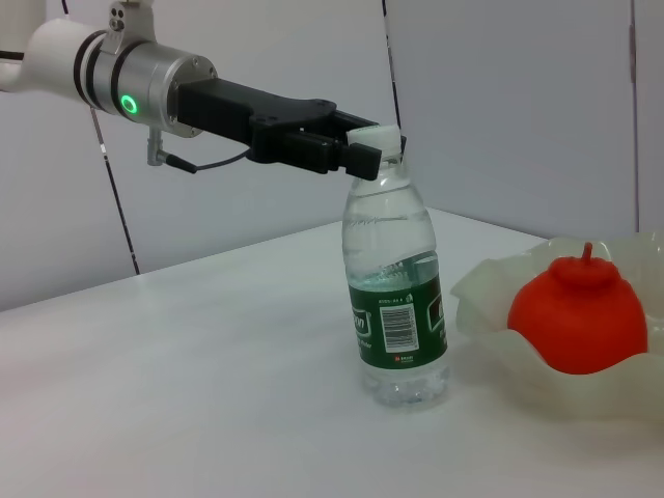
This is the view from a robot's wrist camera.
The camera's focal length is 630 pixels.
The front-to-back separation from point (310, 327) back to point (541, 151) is 3.8 in.
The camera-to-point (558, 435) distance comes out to 14.6 in.
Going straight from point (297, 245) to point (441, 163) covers 9.0 in.
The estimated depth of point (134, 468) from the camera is 16.5 in.
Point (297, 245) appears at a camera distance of 33.9 in.
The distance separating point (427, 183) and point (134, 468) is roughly 24.0 in.
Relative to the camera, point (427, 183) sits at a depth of 35.9 in.
